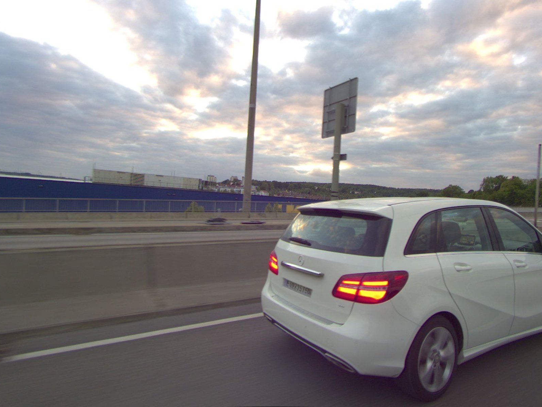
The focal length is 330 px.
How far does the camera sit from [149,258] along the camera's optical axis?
16.2 ft

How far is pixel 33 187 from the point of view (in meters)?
46.1

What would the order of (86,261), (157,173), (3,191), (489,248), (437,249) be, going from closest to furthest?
(437,249)
(489,248)
(86,261)
(3,191)
(157,173)

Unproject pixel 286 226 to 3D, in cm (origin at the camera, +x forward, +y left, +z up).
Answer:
(214, -10, -14)

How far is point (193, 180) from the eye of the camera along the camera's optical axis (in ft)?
231

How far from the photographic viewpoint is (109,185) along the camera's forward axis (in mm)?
50986

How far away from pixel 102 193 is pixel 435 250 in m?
54.8

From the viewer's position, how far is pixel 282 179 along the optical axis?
2.37 metres

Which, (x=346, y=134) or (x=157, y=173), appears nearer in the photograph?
(x=346, y=134)

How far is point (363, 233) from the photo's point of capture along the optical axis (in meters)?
2.54

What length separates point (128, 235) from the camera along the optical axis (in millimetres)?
12423

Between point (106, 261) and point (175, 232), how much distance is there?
30.5ft

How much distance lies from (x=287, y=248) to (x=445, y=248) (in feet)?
5.20

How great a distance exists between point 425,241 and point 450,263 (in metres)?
0.29

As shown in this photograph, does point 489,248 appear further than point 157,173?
No

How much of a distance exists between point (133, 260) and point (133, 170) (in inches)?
2492

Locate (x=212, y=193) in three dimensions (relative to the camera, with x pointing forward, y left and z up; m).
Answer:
(59.86, 10.52, 1.71)

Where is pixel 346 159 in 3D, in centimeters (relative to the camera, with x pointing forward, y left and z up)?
(1937, -436, 245)

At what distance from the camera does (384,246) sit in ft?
9.13

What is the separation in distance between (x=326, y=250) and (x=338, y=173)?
17753 millimetres

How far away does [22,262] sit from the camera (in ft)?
13.8

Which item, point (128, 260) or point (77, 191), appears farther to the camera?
point (77, 191)

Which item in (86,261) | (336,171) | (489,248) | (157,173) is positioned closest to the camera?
(489,248)
